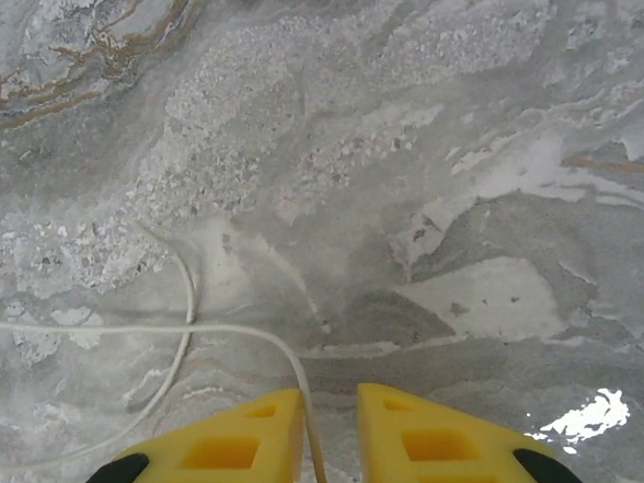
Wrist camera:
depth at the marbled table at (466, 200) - 10.2cm.
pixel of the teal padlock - Not in this picture.
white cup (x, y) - Not found.
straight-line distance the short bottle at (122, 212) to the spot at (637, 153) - Not in the image.
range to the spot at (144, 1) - 11.9cm.
